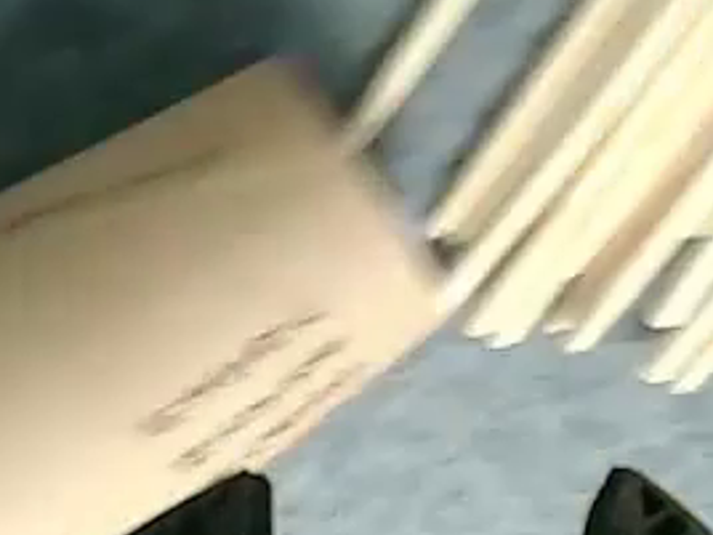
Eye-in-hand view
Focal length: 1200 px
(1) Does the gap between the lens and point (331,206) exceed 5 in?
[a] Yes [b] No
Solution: a
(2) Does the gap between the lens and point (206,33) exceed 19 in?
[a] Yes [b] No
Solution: b
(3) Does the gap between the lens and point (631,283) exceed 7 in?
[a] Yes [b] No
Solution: a
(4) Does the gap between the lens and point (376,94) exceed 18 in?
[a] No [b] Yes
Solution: a
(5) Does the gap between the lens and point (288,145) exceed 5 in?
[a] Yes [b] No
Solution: a
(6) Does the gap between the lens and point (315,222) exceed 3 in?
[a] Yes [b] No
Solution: a
